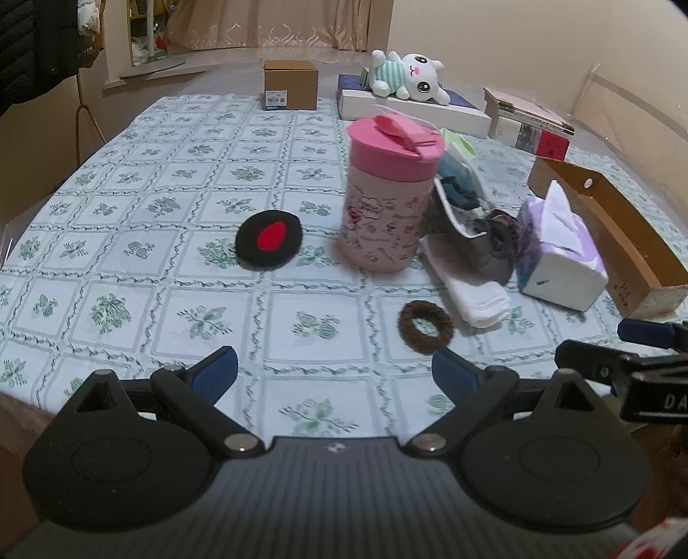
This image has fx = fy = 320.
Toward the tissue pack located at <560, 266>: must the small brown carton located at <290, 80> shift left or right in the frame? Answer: right
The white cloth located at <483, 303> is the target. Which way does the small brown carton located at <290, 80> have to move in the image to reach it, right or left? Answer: right
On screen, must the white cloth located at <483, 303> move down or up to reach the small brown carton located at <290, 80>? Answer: up
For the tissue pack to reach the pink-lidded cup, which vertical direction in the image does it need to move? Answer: up
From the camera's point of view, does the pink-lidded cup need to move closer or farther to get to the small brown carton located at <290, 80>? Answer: farther
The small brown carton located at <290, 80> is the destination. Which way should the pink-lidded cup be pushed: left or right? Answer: left
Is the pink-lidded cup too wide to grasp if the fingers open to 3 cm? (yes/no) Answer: yes
